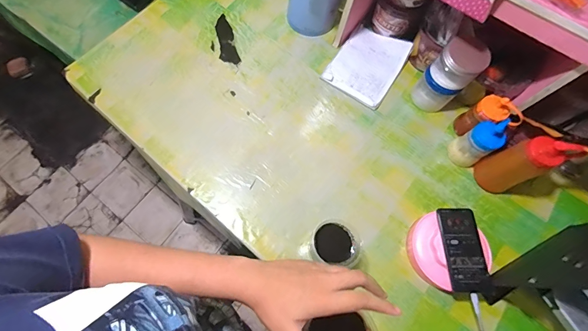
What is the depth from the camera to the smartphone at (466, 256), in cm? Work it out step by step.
Edges: (455, 208), (473, 293)
Physical size across the line of sight ≈ 16.5 cm
Apparent size = √((473 − 455)² + (293 − 208)²) = 87 px
Focal length ≈ 330 px
Distance from the camera = focal length × physical size / apparent size = 330 × 16.5 / 87 = 62.6 cm
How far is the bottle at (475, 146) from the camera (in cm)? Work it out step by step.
Edges: (448, 157), (510, 120)
Physical size across the line of sight ≈ 15.7 cm
Apparent size = √((510 − 448)² + (157 − 120)²) = 72 px
Distance from the camera = focal length × physical size / apparent size = 330 × 15.7 / 72 = 72.0 cm
